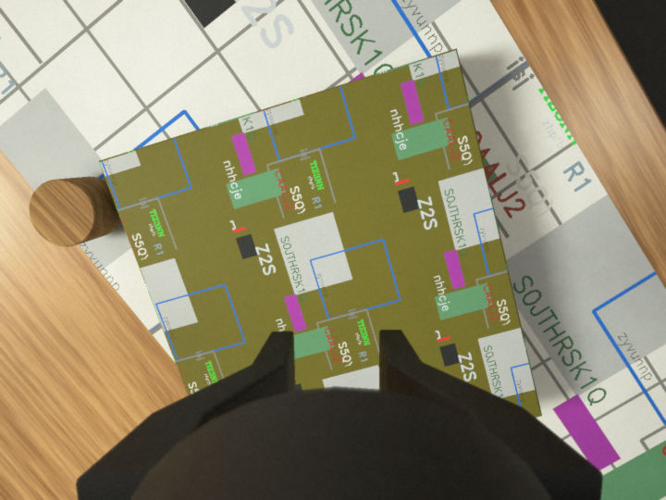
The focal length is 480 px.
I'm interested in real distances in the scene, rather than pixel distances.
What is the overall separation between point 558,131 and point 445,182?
0.224 ft

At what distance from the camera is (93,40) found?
0.773 ft

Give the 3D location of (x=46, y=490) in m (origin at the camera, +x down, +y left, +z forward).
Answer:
(0.145, 0.173, 0.288)

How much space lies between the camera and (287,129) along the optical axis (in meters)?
0.219

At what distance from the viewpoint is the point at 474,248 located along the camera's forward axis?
0.227m

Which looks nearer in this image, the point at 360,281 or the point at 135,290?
the point at 360,281

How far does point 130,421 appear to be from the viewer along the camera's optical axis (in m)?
0.277

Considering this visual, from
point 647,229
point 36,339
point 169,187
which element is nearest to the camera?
point 169,187

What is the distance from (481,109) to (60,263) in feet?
0.776

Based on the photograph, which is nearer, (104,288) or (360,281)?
(360,281)

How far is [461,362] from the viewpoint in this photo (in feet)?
0.782

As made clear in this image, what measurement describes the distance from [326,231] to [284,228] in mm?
20

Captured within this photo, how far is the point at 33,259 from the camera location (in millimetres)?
259

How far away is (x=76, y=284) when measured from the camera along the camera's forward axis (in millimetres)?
262

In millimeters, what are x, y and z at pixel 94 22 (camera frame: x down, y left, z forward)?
(-112, 117, 234)

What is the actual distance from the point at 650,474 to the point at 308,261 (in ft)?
0.766

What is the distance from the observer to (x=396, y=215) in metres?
0.225
